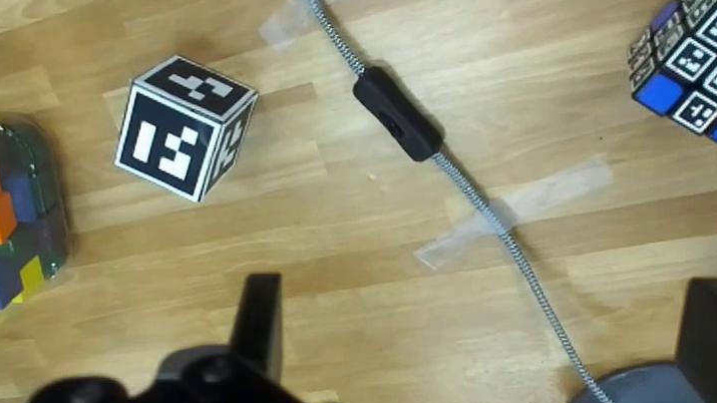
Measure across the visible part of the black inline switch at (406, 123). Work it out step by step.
Real span ≈ 6.0 cm
Edges: (362, 74), (434, 153)
Apparent span = √((434 − 362)² + (153 − 74)²) = 107 px
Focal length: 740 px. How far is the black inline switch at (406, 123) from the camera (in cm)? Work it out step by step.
Distance = focal length × real span ÷ apparent span = 740 × 6.0 ÷ 107 = 41.5 cm
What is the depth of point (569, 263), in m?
0.446
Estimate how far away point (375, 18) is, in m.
0.406
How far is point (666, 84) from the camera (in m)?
0.332
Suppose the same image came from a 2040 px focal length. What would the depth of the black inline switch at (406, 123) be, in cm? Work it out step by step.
Distance = focal length × real span ÷ apparent span = 2040 × 6.0 ÷ 107 = 114.4 cm
